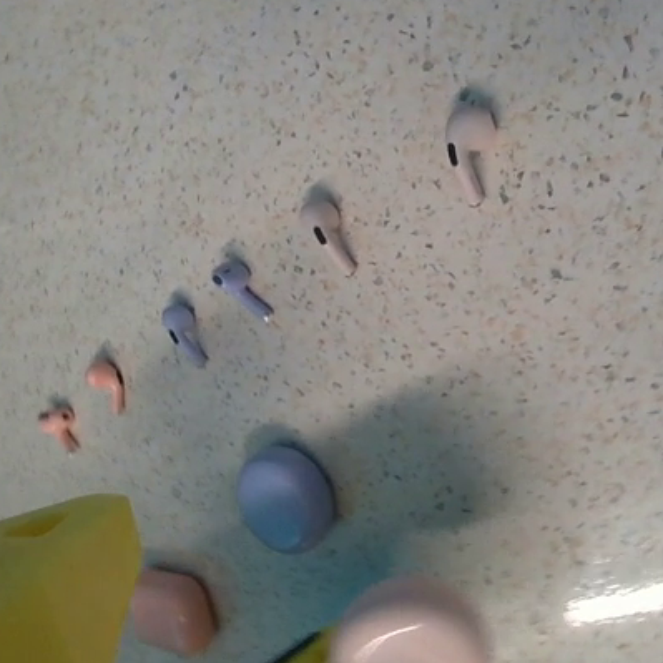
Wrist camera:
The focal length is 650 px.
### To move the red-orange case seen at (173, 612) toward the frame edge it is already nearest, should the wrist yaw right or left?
right

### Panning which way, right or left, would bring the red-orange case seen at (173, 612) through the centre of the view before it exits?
left

